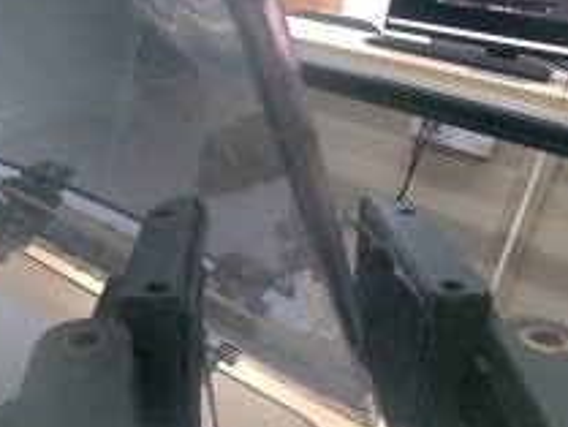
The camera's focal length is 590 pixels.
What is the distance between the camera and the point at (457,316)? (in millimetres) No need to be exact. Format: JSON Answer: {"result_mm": 74}
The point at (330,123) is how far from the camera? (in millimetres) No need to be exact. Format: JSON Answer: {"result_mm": 1394}
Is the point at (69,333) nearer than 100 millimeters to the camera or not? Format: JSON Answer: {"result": true}
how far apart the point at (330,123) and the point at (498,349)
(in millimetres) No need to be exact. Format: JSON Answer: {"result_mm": 1344}
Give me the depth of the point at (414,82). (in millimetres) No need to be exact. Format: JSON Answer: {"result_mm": 1049}
